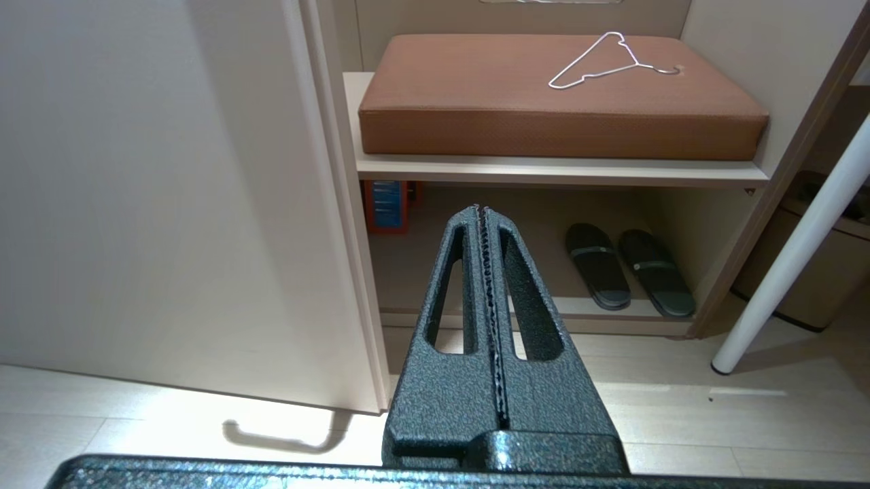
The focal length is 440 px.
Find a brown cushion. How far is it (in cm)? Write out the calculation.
Location: (460, 99)
Edge pixels: (366, 91), (753, 99)
Size in the image = sqrt((753 - 366)^2 + (99 - 91)^2) = 387 px
True size: about 67.8 cm
Depth = focal length * true size / size in the image = 440 * 67.8 / 387 = 77.1 cm
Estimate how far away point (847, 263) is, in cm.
90.6
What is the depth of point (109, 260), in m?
0.70
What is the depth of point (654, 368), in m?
0.95
